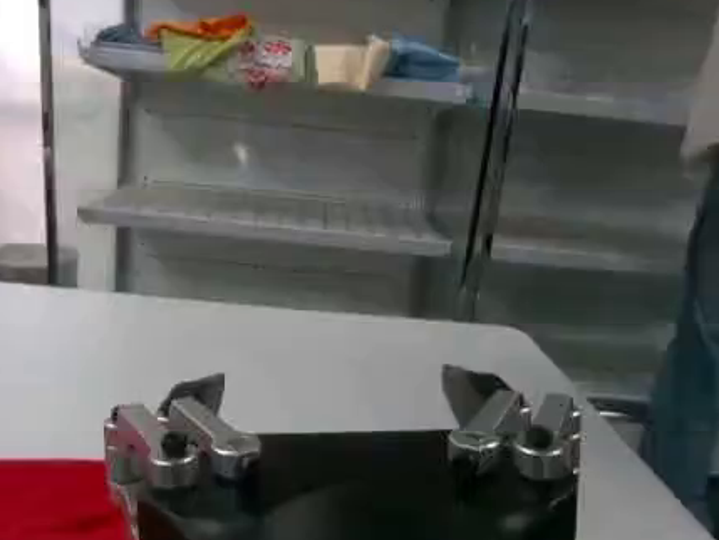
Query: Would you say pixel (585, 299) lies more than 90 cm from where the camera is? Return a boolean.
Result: true
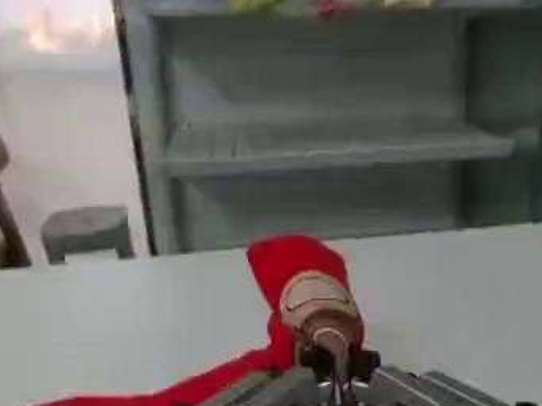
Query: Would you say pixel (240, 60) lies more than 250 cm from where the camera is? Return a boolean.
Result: false
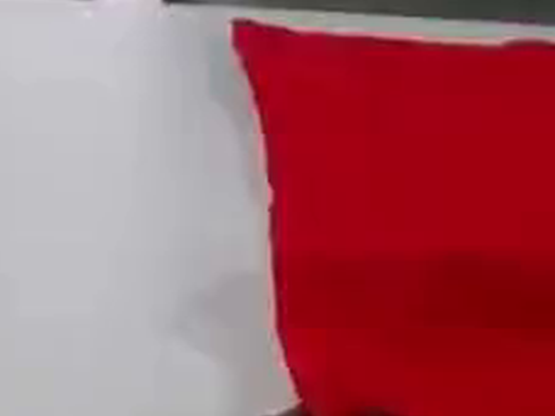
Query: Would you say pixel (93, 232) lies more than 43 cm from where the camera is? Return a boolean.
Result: false
